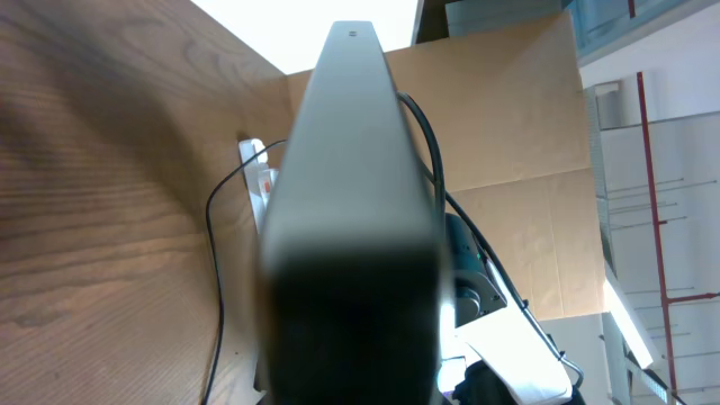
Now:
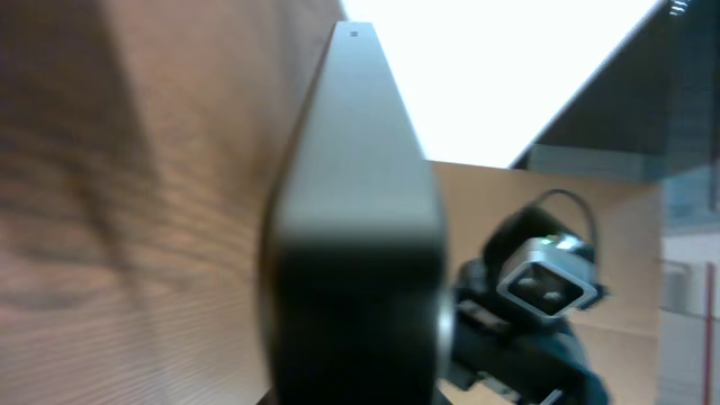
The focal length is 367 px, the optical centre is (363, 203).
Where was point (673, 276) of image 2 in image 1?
[607, 96]
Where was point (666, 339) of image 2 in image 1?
[613, 155]
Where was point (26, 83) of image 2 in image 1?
out of view
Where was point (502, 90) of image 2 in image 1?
out of view
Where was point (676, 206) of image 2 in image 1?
[600, 25]
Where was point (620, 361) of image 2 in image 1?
[564, 201]
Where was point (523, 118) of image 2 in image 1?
out of view
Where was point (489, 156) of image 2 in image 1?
[385, 40]
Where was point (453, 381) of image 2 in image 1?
hidden
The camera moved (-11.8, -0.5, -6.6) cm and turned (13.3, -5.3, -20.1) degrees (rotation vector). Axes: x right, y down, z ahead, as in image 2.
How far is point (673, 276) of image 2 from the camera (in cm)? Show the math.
In image 1: (607, 96)
Lens distortion: small
With the camera's turn undone = (607, 96) rotated by (-13.3, 5.3, 20.1) degrees = (664, 278)
Disparity in x = 664 - 673 = -9 px, too small to triangulate
Estimated depth ≈ 288.6 cm
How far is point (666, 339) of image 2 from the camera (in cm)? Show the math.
In image 1: (613, 155)
Lens distortion: small
With the camera's turn undone = (613, 155) rotated by (-13.3, 5.3, 20.1) degrees = (659, 343)
Disparity in x = 659 - 666 = -7 px, too small to triangulate
Estimated depth ≈ 277.7 cm
